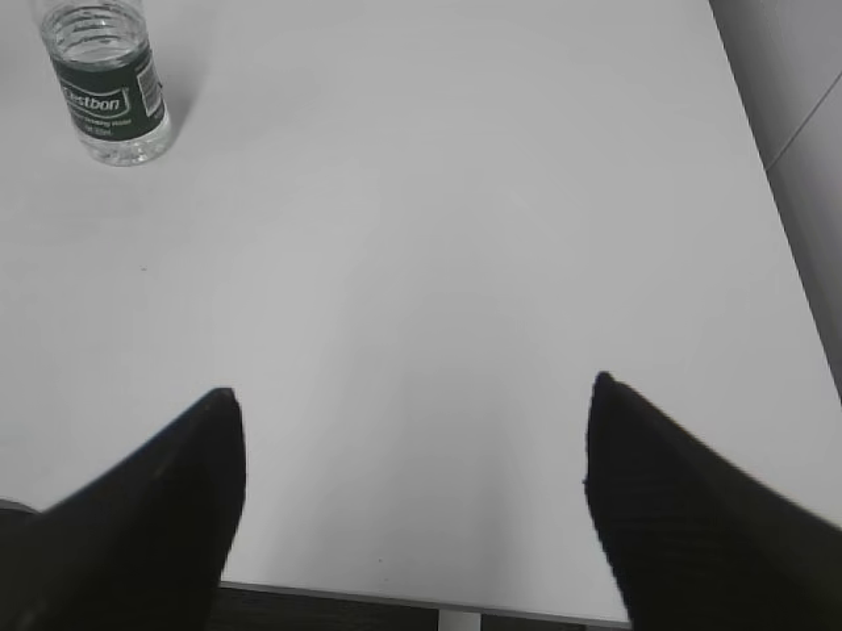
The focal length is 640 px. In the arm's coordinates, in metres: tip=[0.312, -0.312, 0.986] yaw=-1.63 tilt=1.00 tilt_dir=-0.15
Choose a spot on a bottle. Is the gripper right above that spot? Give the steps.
Bottle: at (108, 83)
Spot straight below the gripper: (342, 604)
Error right in the image ≈ -0.162 m
Error up in the image ≈ 0.292 m
Image right, in the arm's axes = (cos(yaw), sin(yaw)) = (cos(-1.63), sin(-1.63)) = (-0.059, -0.998)
Image up, in the arm's axes = (-sin(yaw), cos(yaw)) = (0.998, -0.059)
Move = error right × image right + error up × image up = -0.162 × (-0.059, -0.998) + 0.292 × (0.998, -0.059) = (0.301, 0.144) m
New position = tip + move = (0.312, -0.312) + (0.301, 0.144) = (0.613, -0.168) m
Distance to move = √(0.301² + 0.144²) = 0.334 m
Lined up (within 0.02 m)? 0.334 ≥ 0.02, so no
